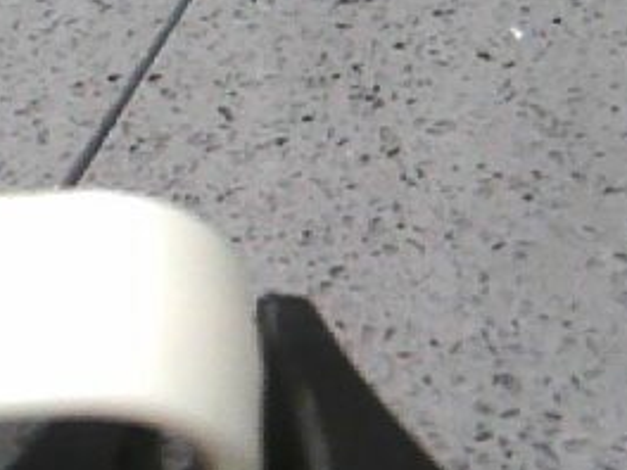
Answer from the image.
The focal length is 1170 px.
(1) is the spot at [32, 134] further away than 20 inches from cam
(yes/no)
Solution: no
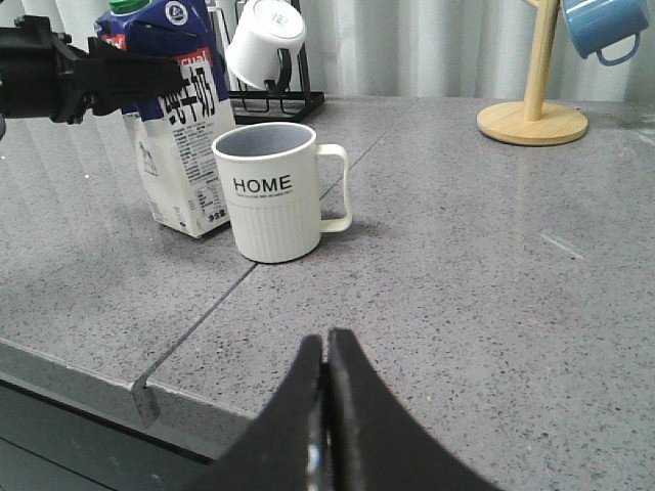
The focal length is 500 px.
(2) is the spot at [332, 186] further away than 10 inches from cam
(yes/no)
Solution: yes
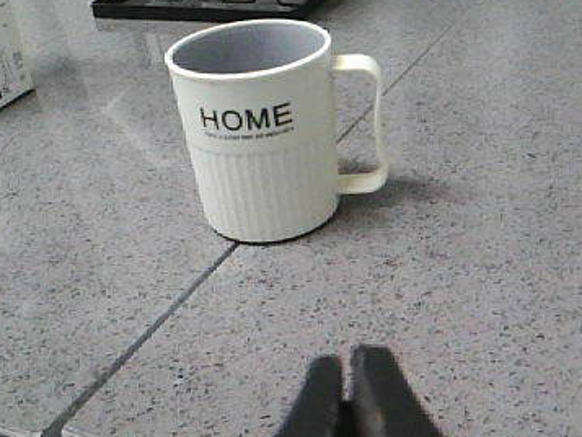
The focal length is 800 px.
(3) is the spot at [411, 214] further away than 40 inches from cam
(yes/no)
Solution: no
